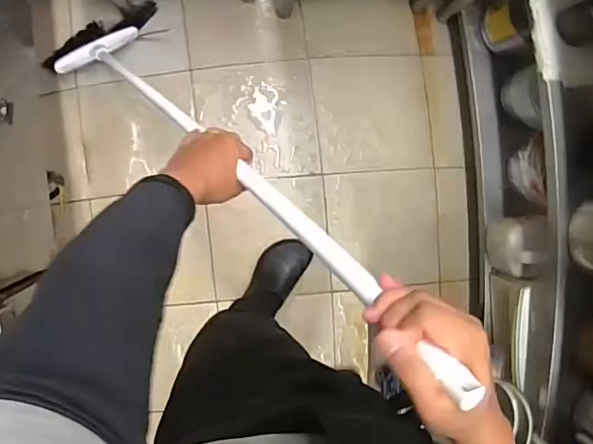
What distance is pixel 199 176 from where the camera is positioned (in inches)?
22.12

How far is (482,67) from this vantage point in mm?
1217

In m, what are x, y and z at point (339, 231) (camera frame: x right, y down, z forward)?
(0.112, 0.024, 1.389)

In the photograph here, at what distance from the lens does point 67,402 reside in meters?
0.185

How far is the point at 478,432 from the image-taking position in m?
0.352

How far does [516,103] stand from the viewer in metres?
1.157

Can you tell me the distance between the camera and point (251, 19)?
1.327 meters

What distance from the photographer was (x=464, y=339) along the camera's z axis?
1.179ft

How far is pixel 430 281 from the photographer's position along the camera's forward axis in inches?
54.98

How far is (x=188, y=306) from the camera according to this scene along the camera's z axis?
4.380 ft
